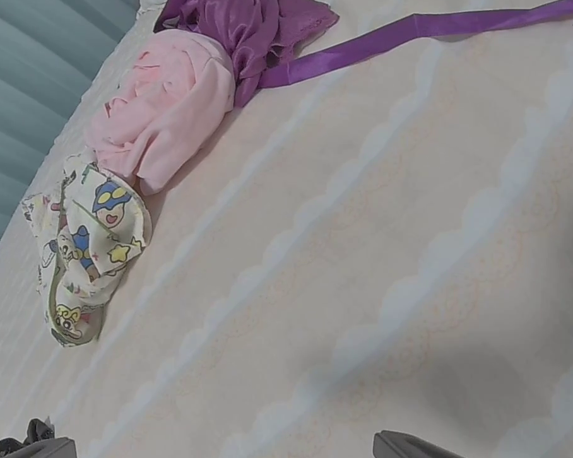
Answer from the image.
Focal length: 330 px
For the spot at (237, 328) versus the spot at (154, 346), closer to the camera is the spot at (237, 328).
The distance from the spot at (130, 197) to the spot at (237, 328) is 16.9cm.
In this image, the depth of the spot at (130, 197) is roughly 27.7cm.
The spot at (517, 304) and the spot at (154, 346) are 22.6cm apart.
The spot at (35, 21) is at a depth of 99.4cm.
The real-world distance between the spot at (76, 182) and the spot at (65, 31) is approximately 127.4cm.
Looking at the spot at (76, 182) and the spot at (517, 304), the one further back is the spot at (76, 182).
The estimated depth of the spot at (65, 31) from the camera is 109.3cm.
